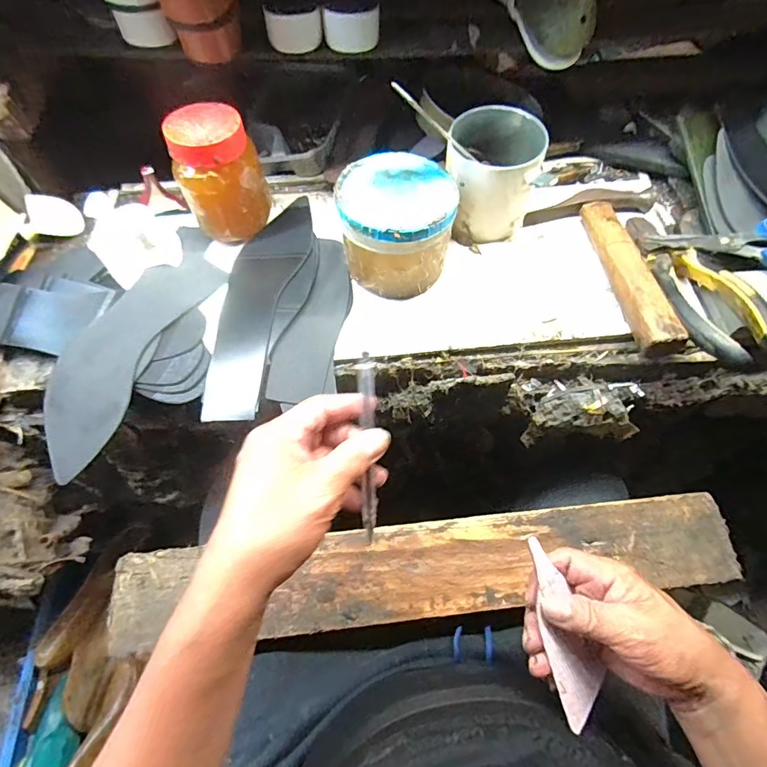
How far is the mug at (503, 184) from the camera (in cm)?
44.5
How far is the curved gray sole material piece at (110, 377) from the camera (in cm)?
43.3
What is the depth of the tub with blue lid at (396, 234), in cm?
42.5
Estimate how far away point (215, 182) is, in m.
0.41
